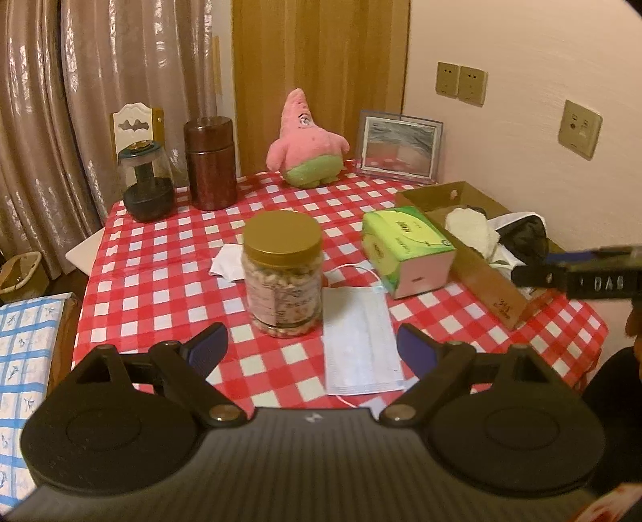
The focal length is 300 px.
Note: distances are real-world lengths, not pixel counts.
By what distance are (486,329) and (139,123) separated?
1.303 metres

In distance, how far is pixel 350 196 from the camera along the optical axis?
0.700m

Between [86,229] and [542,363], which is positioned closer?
[542,363]

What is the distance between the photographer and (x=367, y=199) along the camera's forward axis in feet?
2.252

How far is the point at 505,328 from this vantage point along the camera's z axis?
381mm

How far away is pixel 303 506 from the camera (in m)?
0.034

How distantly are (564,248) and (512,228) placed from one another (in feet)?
0.465

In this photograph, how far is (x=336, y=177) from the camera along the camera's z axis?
77.5 cm

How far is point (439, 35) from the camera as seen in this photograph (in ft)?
1.950

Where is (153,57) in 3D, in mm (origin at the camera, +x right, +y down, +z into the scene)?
(-800, -983, 1095)

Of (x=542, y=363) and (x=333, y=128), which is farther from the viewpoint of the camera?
(x=333, y=128)

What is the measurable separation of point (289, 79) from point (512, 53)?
1.806 feet

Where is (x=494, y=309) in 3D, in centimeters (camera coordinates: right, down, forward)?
(28.3, 8.6, 40.1)

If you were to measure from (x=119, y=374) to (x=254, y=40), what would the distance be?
0.762 meters

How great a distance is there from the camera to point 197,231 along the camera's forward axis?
581 millimetres

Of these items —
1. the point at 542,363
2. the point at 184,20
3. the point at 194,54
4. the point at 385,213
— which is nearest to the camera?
the point at 542,363

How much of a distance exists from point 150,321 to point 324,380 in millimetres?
266

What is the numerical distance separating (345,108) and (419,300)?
0.603 metres

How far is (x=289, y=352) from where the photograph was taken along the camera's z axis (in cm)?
37.0

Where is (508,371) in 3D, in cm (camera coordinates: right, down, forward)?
(5.6, 3.4, 6.8)

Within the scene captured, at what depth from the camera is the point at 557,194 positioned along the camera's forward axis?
1.460ft

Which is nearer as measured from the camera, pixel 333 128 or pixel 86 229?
pixel 333 128

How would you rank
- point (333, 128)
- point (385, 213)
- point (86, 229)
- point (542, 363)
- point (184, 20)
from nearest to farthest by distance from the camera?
point (542, 363)
point (385, 213)
point (333, 128)
point (184, 20)
point (86, 229)
